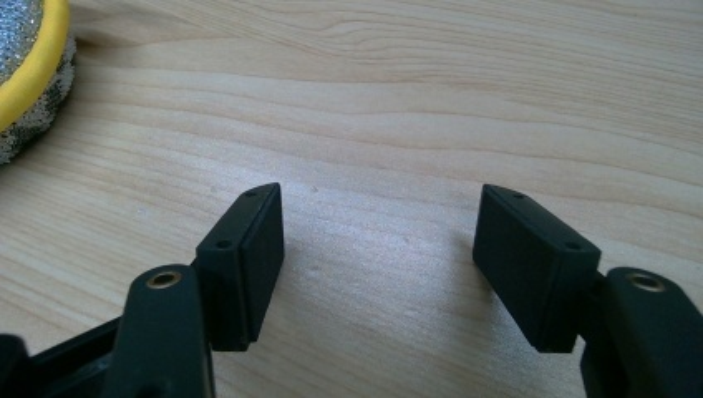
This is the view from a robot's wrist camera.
**Question:** Distance of the spot at x=315, y=27 from the lens, in cm? Roughly is fine. Just the number.
**Answer:** 16

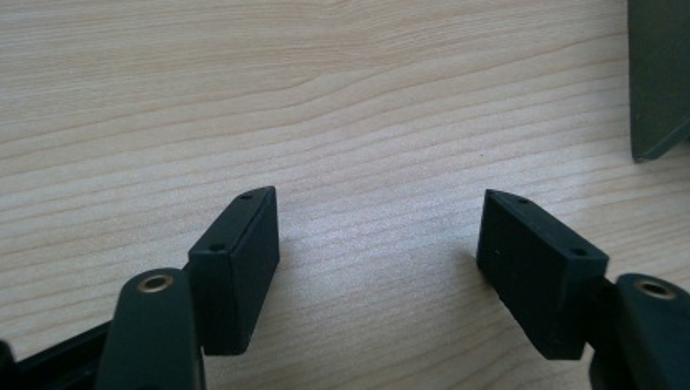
**Question:** Distance of the spot at x=362, y=158 from the lens, in cm? Roughly is fine. Just the number.
**Answer:** 13

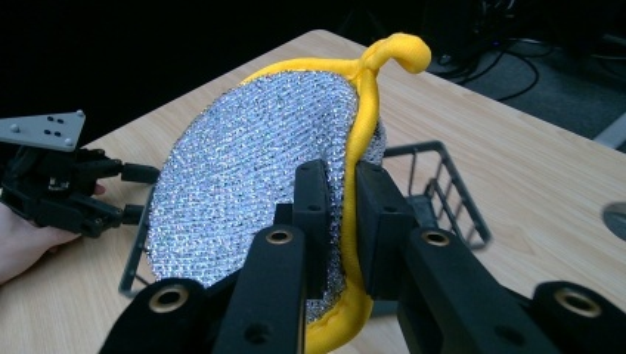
**Question:** Distance of the spot at x=507, y=134 from the lens, in cm? Roughly is fine. Just the number.
**Answer:** 38

